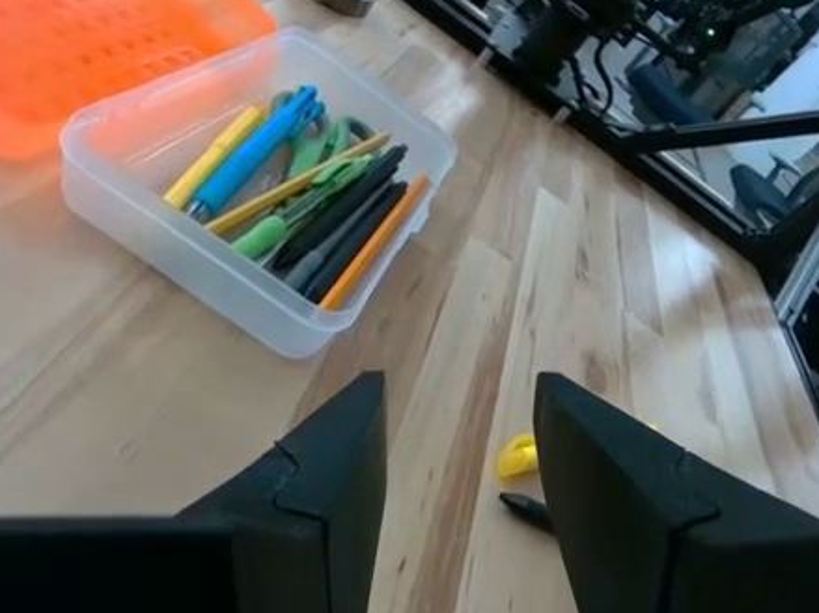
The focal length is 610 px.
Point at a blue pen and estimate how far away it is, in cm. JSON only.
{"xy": [301, 110], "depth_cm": 34.3}
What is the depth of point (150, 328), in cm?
22.9
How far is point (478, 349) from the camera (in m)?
0.332
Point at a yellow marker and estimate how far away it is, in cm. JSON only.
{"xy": [250, 118], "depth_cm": 32.9}
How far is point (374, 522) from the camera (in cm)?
9.0
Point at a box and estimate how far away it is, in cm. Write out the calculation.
Pixel: (138, 135)
Edge pixels: (141, 86), (391, 262)
Size in the image = √((391 − 141)² + (262 − 86)²) = 306 px
Actual size ≈ 13.9 cm
Distance = focal length × actual size ÷ size in the image = 610 × 13.9 ÷ 306 = 27.7 cm
